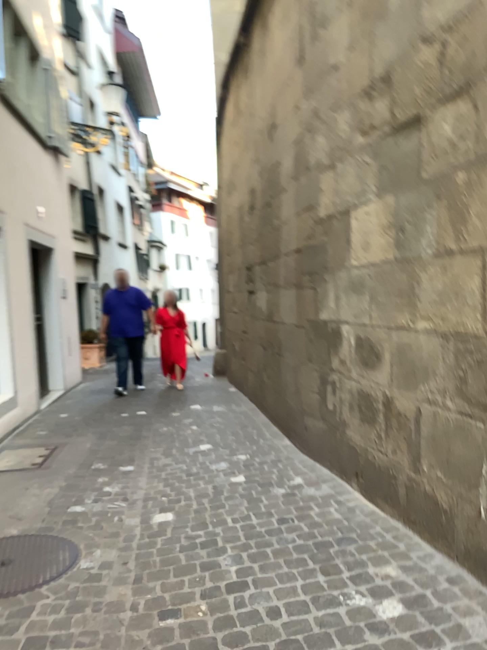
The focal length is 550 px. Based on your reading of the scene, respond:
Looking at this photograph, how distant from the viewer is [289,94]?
14.4 feet

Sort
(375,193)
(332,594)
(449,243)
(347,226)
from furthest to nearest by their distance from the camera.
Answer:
(347,226), (375,193), (449,243), (332,594)

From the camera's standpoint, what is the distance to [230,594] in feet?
7.55

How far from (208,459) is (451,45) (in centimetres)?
320

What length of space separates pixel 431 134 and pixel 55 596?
106 inches

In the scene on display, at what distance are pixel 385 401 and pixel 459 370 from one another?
2.27 feet

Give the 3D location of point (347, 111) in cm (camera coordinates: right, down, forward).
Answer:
(66, -130, 345)

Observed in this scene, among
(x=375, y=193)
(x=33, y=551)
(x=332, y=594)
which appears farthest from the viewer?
(x=375, y=193)

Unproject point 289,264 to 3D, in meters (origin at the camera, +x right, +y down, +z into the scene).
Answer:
(0.38, -0.44, 4.47)

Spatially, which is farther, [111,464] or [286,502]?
[111,464]

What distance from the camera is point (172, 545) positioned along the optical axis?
279 centimetres

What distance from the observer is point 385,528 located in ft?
9.20

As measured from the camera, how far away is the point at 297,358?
14.3 feet

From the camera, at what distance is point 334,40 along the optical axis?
11.4 feet

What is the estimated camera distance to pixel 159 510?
129 inches

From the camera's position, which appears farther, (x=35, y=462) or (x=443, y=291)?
(x=35, y=462)

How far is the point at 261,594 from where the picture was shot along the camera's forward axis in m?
2.29

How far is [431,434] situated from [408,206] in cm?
115

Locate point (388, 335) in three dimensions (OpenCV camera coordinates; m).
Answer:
(0.79, 0.09, 2.96)

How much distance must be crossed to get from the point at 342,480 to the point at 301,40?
124 inches

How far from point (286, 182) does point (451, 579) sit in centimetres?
315

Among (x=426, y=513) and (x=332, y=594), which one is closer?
(x=332, y=594)

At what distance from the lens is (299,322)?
425 cm
